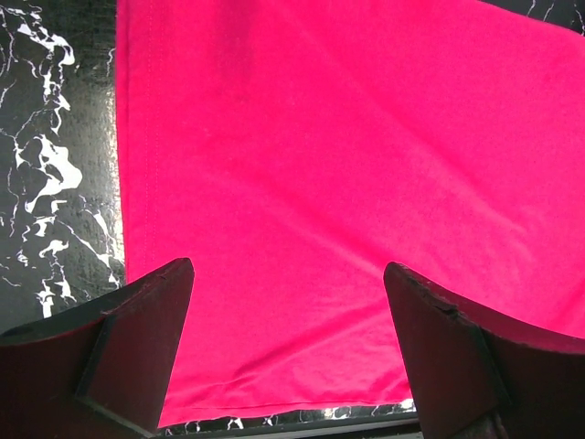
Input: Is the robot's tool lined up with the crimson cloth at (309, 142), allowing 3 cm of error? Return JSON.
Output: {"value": false}
